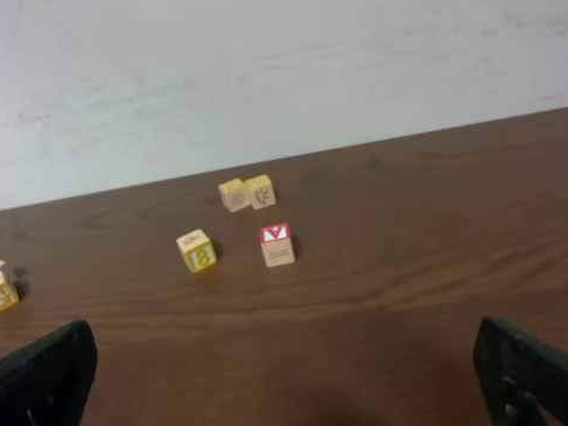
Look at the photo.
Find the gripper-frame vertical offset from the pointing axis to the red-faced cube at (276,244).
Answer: down by 0.113 metres
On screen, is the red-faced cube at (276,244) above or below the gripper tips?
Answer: above
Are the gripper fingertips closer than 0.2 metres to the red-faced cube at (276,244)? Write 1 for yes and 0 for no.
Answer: 0
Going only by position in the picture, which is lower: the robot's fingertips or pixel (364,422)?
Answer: pixel (364,422)
